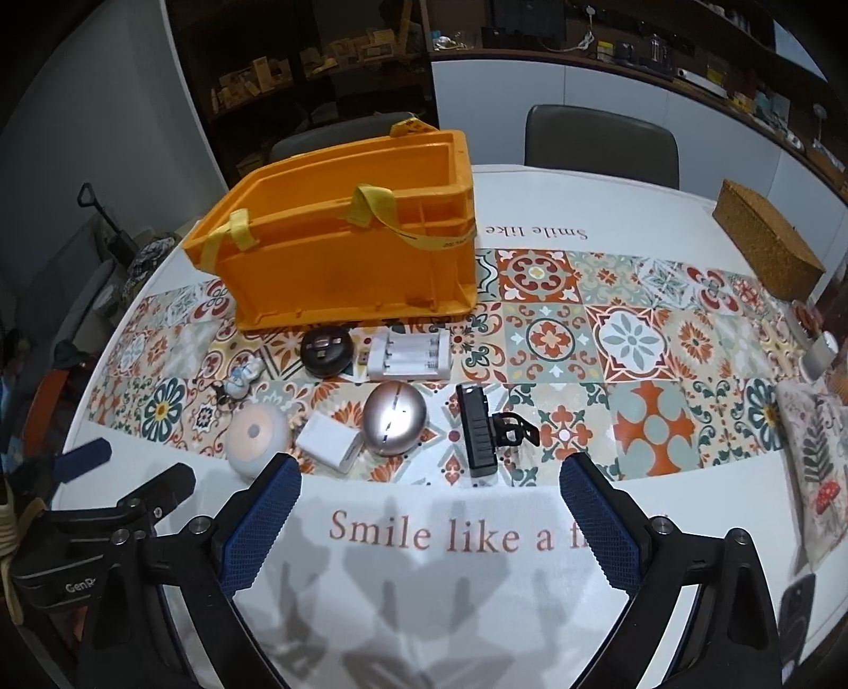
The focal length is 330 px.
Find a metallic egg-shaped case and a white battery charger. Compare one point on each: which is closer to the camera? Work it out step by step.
Metallic egg-shaped case: at (395, 417), depth ~ 24.7 cm
White battery charger: at (411, 356), depth ~ 30.7 cm
Depths: 24.7 < 30.7
Closer: metallic egg-shaped case
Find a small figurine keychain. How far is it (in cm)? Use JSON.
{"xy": [241, 378], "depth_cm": 29.9}
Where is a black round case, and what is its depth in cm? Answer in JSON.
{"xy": [326, 350], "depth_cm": 29.8}
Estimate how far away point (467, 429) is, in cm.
23.5
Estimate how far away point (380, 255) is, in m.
0.27
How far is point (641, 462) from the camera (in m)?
0.23
